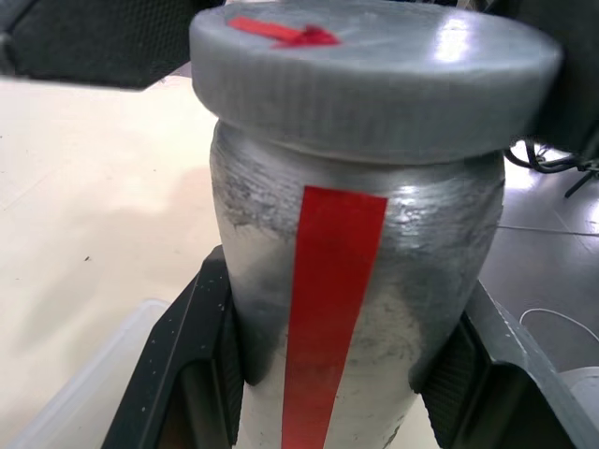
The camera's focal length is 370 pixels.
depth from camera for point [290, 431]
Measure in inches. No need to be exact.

3 inches.

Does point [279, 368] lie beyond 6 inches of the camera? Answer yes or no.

No.

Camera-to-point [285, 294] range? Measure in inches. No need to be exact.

2 inches.

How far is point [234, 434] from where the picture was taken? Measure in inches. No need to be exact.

3 inches.

